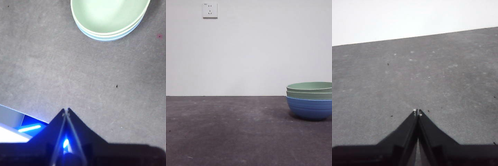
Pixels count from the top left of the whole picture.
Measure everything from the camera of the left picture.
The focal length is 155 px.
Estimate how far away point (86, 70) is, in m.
0.356
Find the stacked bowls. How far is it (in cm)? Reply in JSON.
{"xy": [108, 17], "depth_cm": 34.8}
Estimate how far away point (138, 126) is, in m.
0.322
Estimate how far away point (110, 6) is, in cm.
35.0
